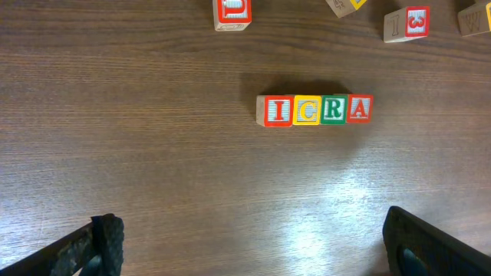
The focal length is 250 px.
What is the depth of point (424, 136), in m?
0.33
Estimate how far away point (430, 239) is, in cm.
6.7
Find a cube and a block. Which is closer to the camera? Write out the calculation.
Cube: pixel (273, 106), depth: about 24.4 cm
Block: pixel (235, 16), depth: about 22.0 cm
Depths: 22.0 < 24.4
Closer: block
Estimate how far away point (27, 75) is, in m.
0.22
